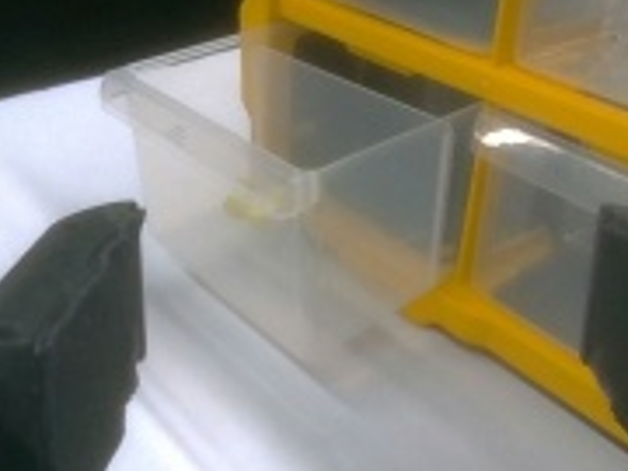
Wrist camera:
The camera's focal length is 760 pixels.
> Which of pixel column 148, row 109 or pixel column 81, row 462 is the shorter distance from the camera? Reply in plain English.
Between pixel column 148, row 109 and pixel column 81, row 462, the one that comes first in depth is pixel column 81, row 462.
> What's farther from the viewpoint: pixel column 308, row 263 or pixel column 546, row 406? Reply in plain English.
For pixel column 308, row 263 versus pixel column 546, row 406, the deeper object is pixel column 546, row 406.
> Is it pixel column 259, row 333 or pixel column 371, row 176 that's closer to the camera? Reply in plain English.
Of the two, pixel column 259, row 333 and pixel column 371, row 176, the one nearest the camera is pixel column 371, row 176.
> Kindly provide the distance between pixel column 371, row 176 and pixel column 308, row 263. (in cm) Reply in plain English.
The distance of pixel column 371, row 176 from pixel column 308, row 263 is about 3.6 cm.
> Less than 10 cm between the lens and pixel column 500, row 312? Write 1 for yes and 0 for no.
0
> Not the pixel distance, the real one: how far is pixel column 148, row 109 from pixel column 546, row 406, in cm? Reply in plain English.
Going straight from pixel column 148, row 109 to pixel column 546, row 406 covers 18.6 cm.
